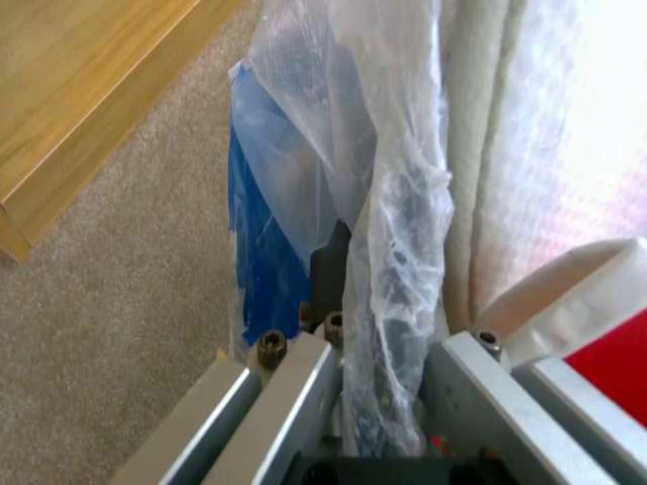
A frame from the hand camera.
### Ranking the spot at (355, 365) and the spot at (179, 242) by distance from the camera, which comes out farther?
the spot at (179, 242)

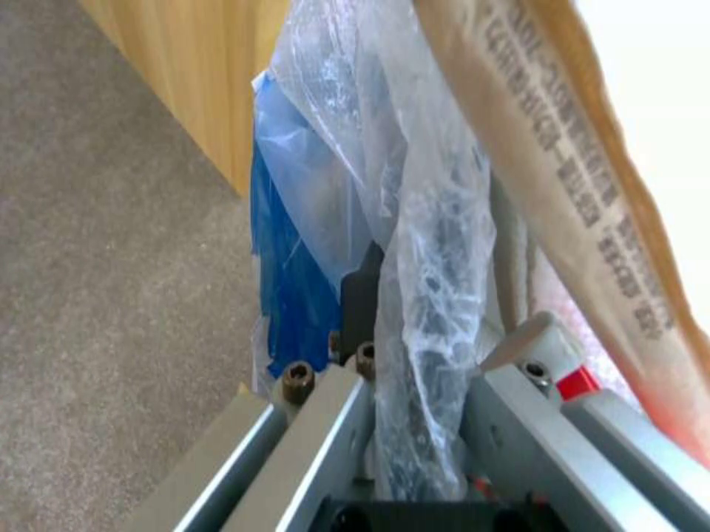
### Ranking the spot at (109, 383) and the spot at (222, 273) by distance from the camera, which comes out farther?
the spot at (222, 273)

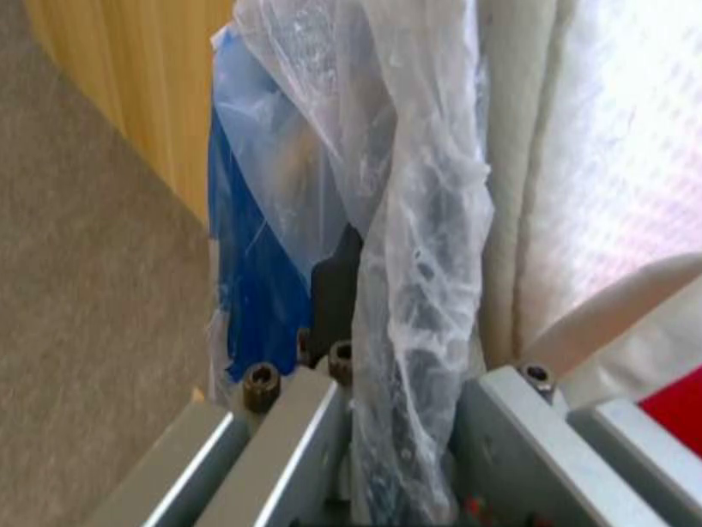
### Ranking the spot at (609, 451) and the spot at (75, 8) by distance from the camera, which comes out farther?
the spot at (75, 8)

